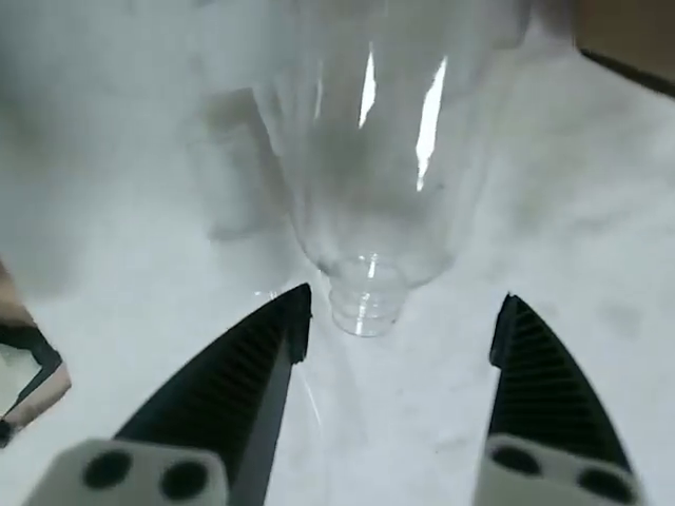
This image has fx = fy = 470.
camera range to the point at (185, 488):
7.1cm
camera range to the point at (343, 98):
13.2cm
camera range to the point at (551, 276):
14.7cm
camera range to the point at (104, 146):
14.3cm
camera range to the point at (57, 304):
16.9cm
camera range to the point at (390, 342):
16.2cm
